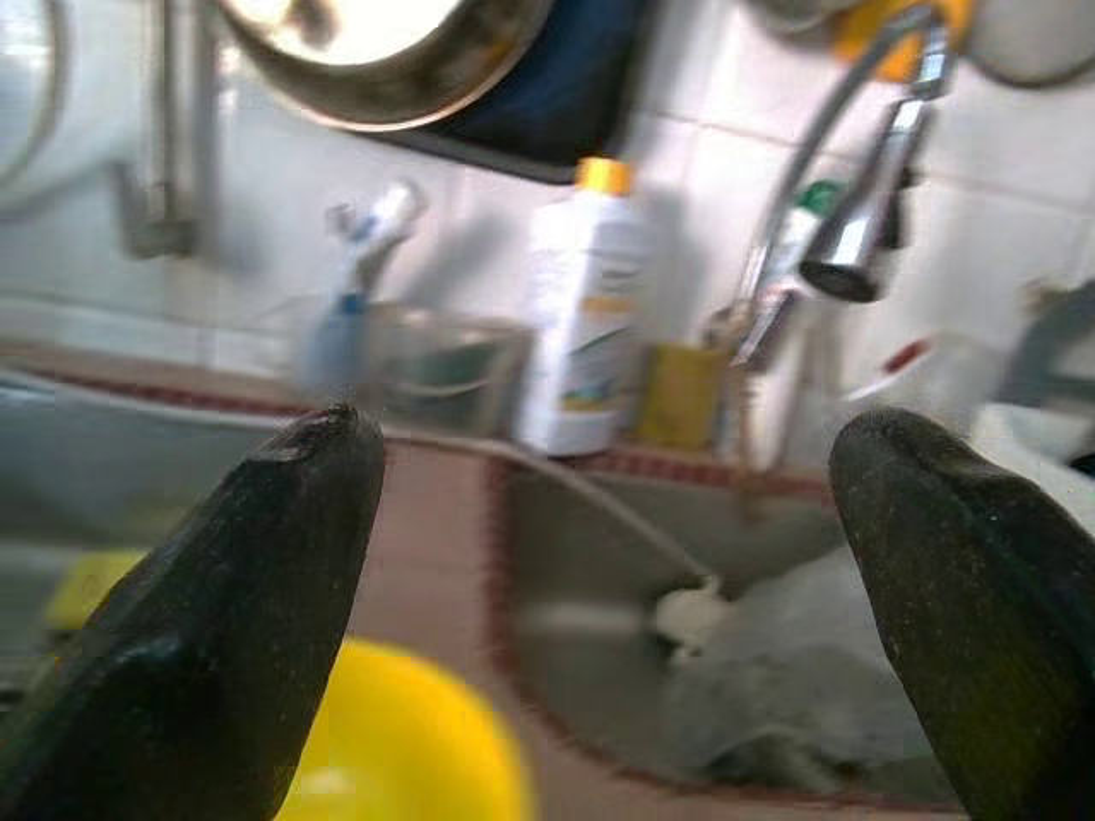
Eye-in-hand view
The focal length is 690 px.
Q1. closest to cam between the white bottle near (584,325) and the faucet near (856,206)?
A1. The faucet

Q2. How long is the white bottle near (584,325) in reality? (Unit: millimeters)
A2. Approximately 229 millimetres

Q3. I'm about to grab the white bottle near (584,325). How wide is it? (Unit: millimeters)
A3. Approximately 83 millimetres

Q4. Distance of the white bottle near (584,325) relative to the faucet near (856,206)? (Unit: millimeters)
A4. Approximately 203 millimetres

